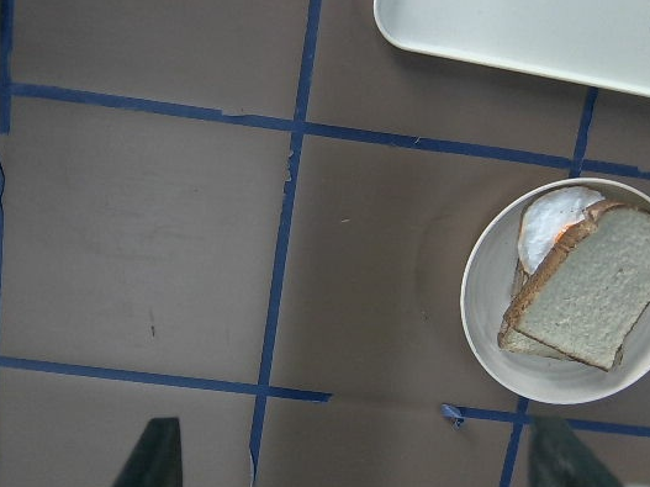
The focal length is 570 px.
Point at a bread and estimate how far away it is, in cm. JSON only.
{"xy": [600, 276], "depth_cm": 46.7}
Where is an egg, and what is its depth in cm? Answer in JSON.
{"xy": [555, 211], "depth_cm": 47.2}
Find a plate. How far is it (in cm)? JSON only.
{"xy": [542, 379], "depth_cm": 51.3}
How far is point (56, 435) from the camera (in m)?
0.523
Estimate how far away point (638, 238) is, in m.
0.462
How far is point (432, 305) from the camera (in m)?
0.510
